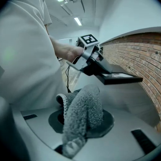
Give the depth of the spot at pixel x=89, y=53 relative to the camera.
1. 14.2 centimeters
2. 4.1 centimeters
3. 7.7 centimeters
1
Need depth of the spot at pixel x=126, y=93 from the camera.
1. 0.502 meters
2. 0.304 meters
2
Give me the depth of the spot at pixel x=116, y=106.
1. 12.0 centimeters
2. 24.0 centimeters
2
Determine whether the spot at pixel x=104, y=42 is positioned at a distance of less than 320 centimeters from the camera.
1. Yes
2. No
1
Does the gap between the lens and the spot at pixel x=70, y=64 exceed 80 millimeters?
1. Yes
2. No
1
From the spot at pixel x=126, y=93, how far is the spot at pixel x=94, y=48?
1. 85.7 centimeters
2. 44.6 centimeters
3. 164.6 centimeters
2
